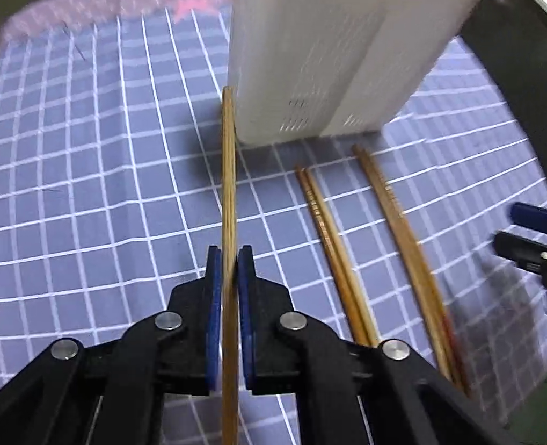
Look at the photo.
(1) So which is further, the surface at column 156, row 330 or the surface at column 310, row 107?
[A] the surface at column 310, row 107
[B] the surface at column 156, row 330
Solution: A
(2) Which is nearest the camera out of the surface at column 265, row 200 and the surface at column 148, row 396?
[A] the surface at column 148, row 396
[B] the surface at column 265, row 200
Solution: A
(3) Report the depth value at the surface at column 150, row 70.
[A] 16.2 cm
[B] 25.3 cm
Solution: B
(4) Please determine whether the surface at column 499, row 138 is closer to the camera than the surface at column 29, row 403.
[A] No
[B] Yes
Solution: A
(5) What is the true 3D distance from the surface at column 265, row 200 to the surface at column 499, row 138?
[A] 29.6 cm
[B] 65.0 cm
[C] 43.9 cm
[D] 20.0 cm
Solution: A
(6) What is the true 3D distance from the surface at column 310, row 107 to the surface at column 150, row 70?
[A] 48.2 cm
[B] 15.0 cm
[C] 32.6 cm
[D] 22.1 cm
Solution: B
(7) Tell me how far it is between the surface at column 29, row 403 and the surface at column 156, row 330.
[A] 3.8 cm
[B] 6.7 cm
[C] 2.1 cm
[D] 1.2 cm
Solution: A
